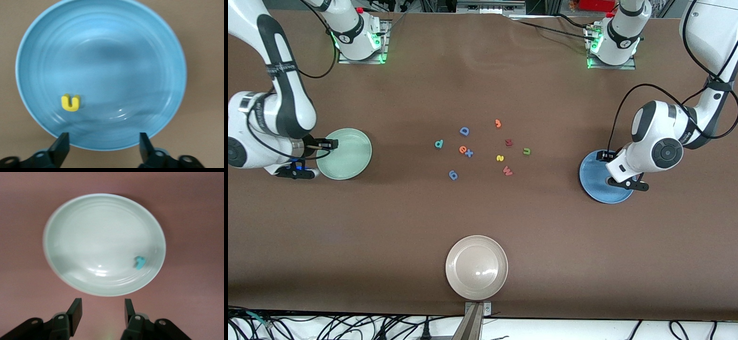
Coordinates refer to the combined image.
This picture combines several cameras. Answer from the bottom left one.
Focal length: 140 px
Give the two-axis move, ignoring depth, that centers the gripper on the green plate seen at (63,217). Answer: left by 6.7 centimetres and up by 11.5 centimetres
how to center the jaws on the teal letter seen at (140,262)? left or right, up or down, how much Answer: right by 6.3 centimetres and up by 3.8 centimetres
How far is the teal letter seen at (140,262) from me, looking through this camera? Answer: about 25.1 centimetres
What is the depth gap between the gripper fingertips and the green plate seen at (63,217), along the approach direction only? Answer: about 6.5 centimetres
